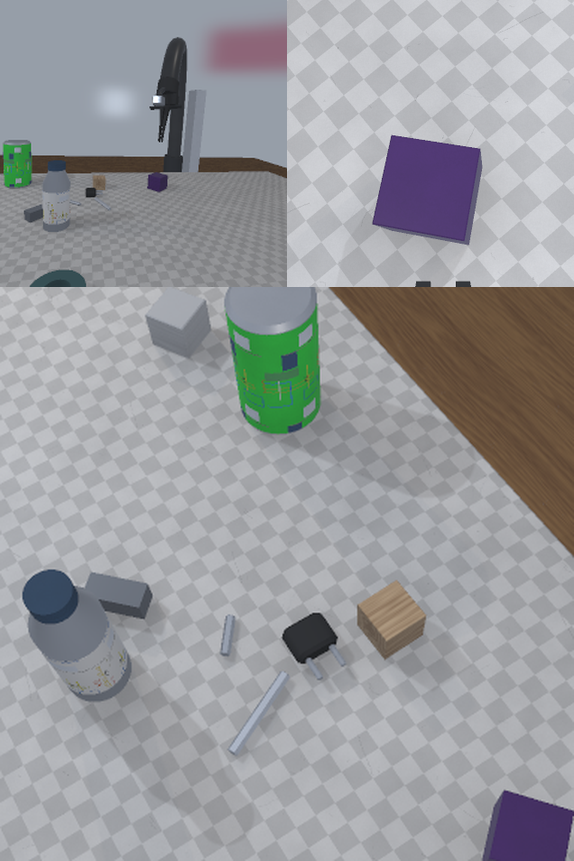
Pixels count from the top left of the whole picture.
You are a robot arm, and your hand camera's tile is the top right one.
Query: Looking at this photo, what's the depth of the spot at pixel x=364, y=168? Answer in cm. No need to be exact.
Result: Estimated at 25 cm.
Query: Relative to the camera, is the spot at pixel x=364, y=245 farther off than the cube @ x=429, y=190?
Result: yes
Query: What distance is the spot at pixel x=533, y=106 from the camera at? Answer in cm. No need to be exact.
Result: Roughly 25 cm from the viewpoint.
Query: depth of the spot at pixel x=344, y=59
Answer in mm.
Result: I'd estimate 273 mm.
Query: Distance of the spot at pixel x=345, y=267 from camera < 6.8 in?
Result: no
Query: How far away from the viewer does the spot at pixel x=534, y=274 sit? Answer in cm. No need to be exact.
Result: Somewhere near 23 cm.
